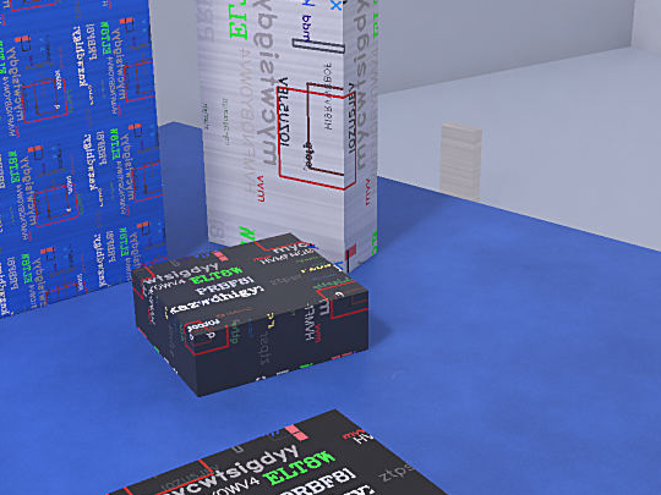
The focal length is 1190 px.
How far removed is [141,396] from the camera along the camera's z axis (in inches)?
20.12

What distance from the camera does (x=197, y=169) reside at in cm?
76.6

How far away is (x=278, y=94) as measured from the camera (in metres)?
0.597

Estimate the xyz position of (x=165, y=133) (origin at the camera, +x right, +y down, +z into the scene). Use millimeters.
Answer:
(-116, -80, 832)

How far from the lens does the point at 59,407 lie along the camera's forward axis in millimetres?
503

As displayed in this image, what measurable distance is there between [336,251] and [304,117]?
7.1 centimetres

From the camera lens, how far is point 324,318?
0.528 m

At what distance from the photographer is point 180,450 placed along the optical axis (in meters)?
0.474

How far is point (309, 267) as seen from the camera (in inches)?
21.88

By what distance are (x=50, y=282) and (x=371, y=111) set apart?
0.602 ft

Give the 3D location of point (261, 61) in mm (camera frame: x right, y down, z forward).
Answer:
(-35, -93, 595)

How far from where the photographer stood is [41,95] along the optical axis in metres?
0.551

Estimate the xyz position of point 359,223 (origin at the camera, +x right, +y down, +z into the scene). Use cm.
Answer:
(1.5, -1.3, 61.9)

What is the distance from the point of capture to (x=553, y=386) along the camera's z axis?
1.698 ft
